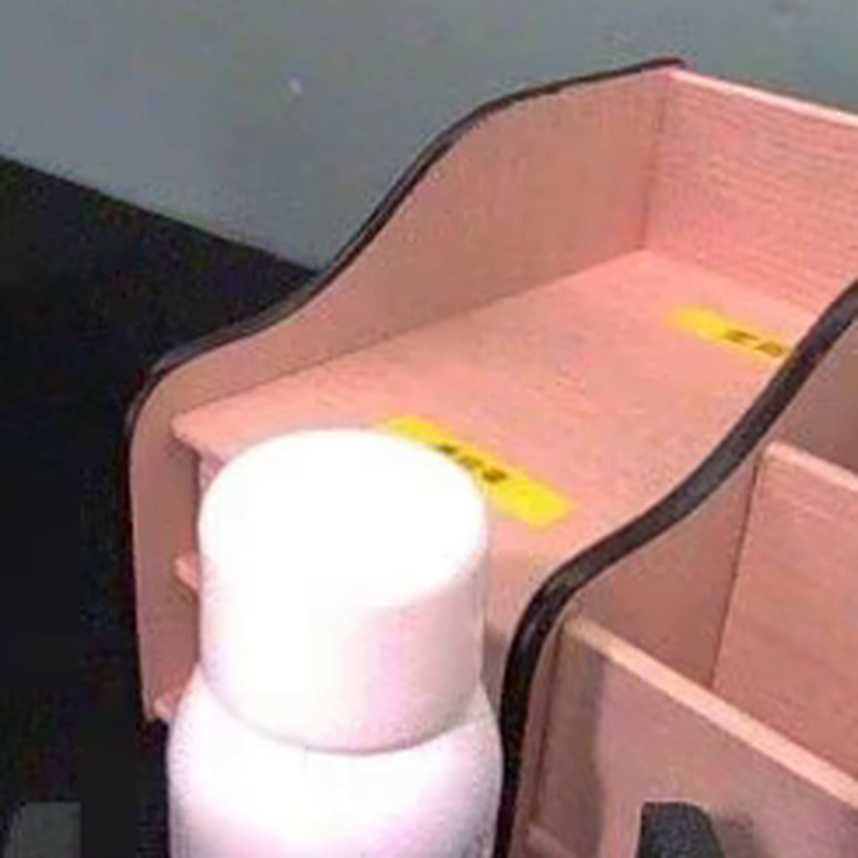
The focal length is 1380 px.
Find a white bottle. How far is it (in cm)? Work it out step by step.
Position in the image: (330, 761)
Opposite edges: (173, 793), (499, 783)
Apparent size = √((499 - 173)² + (793 - 783)²) = 326 px
True size ≈ 4.1 cm
Depth = focal length × true size / apparent size = 1380 × 4.1 / 326 = 17.4 cm
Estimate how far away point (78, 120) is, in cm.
68.5
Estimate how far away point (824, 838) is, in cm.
20.4
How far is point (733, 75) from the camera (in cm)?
44.7
